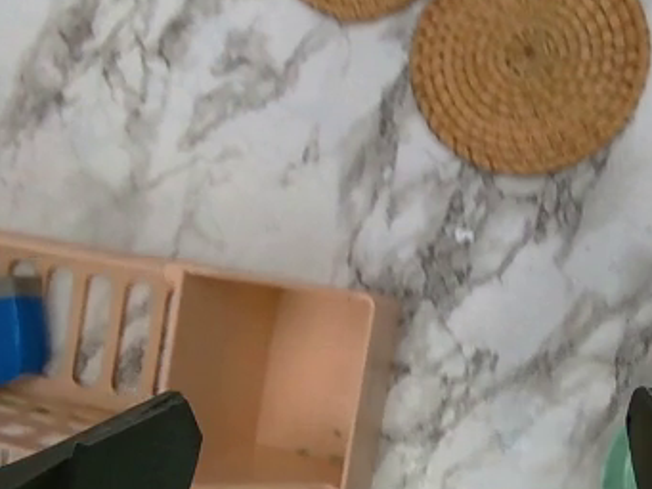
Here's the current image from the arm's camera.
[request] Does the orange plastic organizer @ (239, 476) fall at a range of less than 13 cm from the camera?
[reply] No
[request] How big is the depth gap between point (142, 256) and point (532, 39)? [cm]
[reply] 5.8
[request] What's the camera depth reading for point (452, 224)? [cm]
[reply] 34.5
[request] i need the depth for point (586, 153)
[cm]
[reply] 32.1
